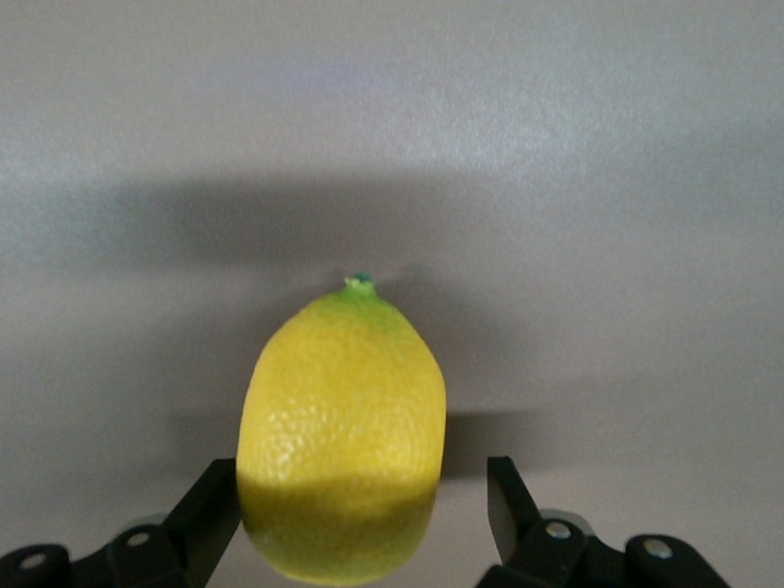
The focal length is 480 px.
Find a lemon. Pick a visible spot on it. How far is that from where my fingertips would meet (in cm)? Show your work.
Where the fingertips would meet: pixel (363, 468), depth ~ 16.4 cm
Lemon: pixel (341, 447), depth ~ 11.3 cm
Forward = object depth - fingertip depth = 11.3 - 16.4 = -5.1 cm
Right of the fingertips ~ -0.2 cm
Down from the fingertips ~ -2.3 cm
Straight-line distance = sqrt(forward**2 + right**2 + down**2) = sqrt((-5.1)**2 + (-0.2)**2 + (-2.3)**2) = 5.6 cm
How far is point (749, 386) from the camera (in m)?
0.164
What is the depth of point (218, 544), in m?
0.133
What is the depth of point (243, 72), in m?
0.143
